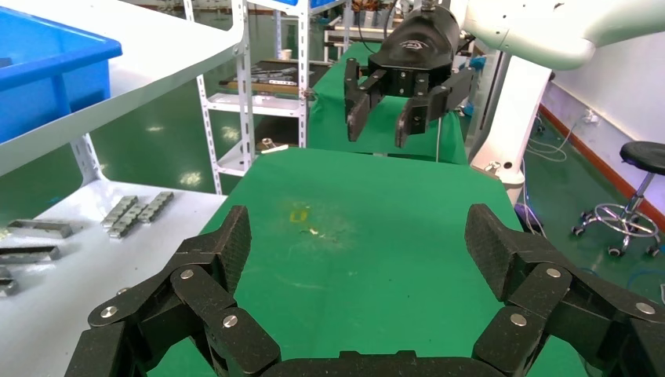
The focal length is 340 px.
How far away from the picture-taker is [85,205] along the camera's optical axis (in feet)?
2.801

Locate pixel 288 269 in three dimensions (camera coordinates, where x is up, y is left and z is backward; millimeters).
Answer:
(-124, 74, -557)

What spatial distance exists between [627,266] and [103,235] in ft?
8.068

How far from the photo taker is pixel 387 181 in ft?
2.645

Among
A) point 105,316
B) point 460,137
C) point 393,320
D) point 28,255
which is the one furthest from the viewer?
point 460,137

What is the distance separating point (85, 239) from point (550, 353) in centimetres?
90.0

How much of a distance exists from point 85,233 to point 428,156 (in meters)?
1.231

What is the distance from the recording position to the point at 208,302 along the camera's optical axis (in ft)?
0.308

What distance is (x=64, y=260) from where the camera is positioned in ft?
2.279

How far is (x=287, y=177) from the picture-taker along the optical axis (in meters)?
0.792

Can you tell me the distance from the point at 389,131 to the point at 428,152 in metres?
0.189

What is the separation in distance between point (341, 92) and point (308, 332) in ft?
3.724

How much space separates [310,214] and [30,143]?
0.444 m

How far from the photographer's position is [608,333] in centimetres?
9.4

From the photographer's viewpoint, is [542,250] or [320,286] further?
[320,286]

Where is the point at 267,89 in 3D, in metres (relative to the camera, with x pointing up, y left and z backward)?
(0.491, 0.311, -1.619)

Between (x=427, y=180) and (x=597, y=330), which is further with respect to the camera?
(x=427, y=180)

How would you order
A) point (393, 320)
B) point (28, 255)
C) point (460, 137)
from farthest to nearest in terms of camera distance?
point (460, 137), point (28, 255), point (393, 320)

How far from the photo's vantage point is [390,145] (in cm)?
148.6

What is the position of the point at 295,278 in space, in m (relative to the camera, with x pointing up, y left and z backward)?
(-0.136, 0.060, -0.541)

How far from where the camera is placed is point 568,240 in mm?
2044

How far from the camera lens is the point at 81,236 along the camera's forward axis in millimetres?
760
